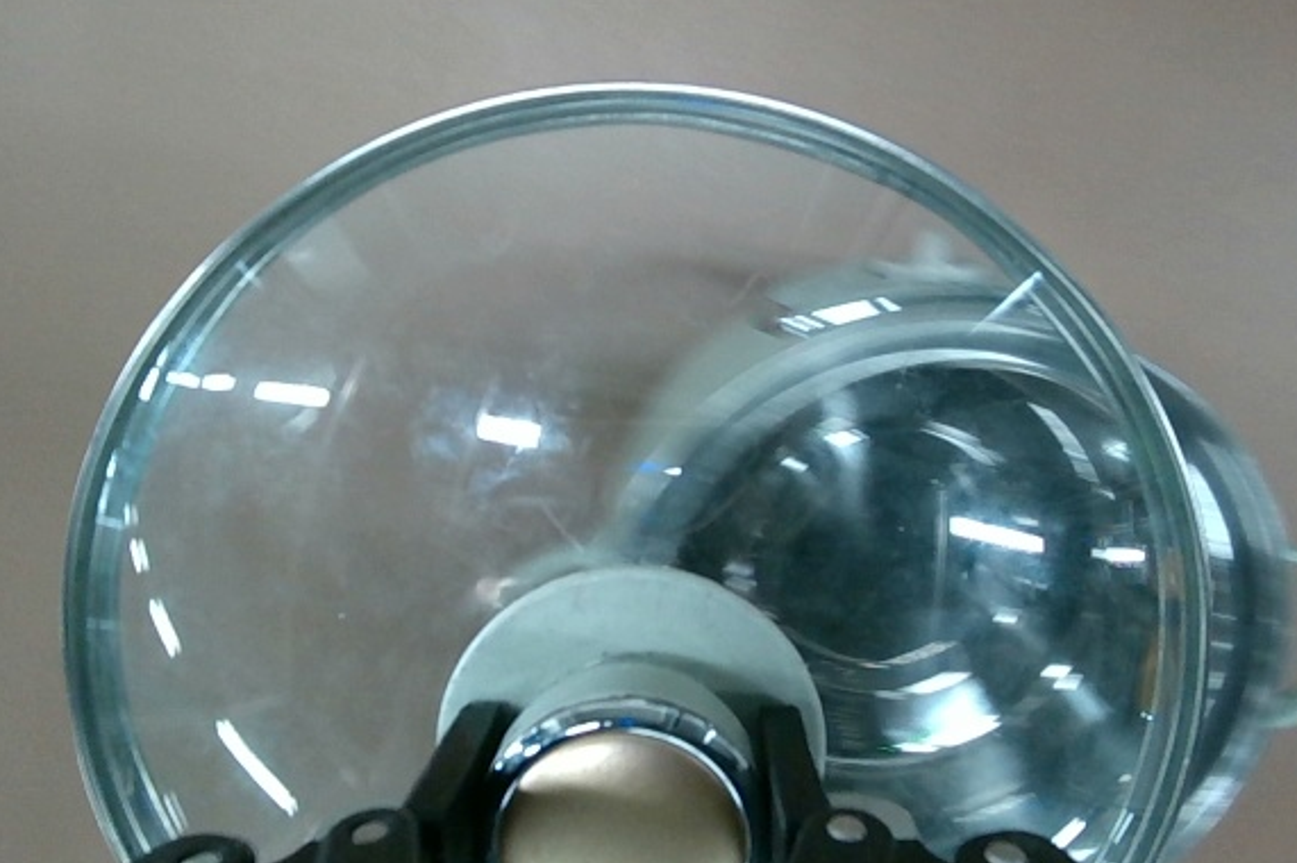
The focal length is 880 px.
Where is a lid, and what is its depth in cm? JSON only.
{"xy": [475, 432], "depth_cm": 23.2}
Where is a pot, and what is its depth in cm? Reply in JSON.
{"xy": [952, 543], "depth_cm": 20.7}
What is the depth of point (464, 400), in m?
0.231
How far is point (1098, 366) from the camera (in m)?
0.178
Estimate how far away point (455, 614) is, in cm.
22.1
